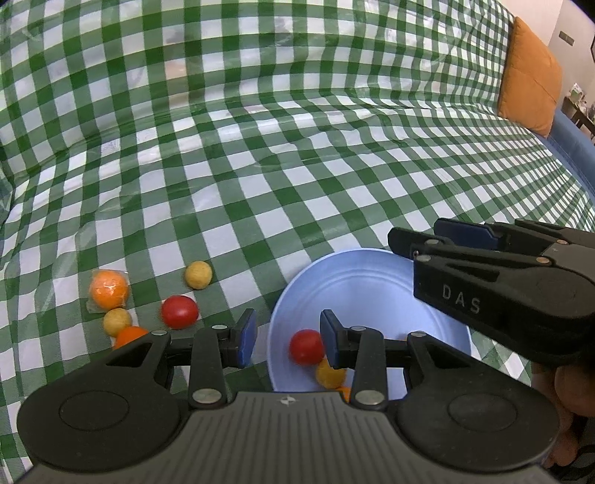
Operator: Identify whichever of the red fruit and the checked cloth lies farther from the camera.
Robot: the checked cloth
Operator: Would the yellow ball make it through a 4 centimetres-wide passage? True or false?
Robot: true
